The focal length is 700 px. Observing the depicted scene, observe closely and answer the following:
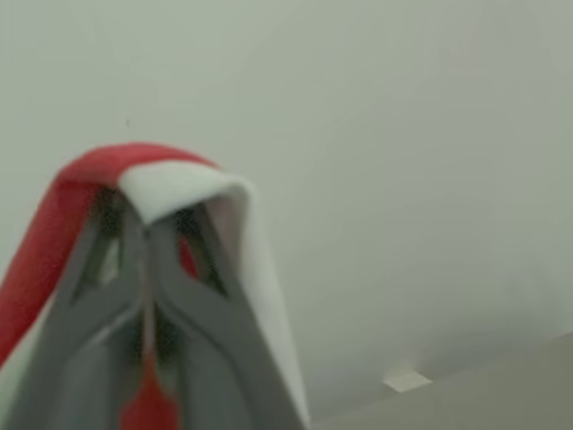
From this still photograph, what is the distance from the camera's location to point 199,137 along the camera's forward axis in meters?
0.777

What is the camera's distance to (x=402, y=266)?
112.4 centimetres

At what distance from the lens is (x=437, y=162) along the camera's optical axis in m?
1.102

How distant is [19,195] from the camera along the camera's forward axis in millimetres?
645

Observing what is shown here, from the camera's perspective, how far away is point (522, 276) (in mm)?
1355

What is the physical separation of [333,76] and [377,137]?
13.3cm

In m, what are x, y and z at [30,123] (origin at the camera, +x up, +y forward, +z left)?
(0.086, 0.630, 0.241)

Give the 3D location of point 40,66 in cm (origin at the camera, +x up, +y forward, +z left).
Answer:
(13.9, 61.7, 22.7)

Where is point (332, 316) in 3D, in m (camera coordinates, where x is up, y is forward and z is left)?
(-0.141, 1.047, -0.060)

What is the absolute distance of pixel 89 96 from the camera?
0.665 m

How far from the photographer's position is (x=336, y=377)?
1.106m

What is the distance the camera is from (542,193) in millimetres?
1283

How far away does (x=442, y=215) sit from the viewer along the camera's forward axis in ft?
3.784
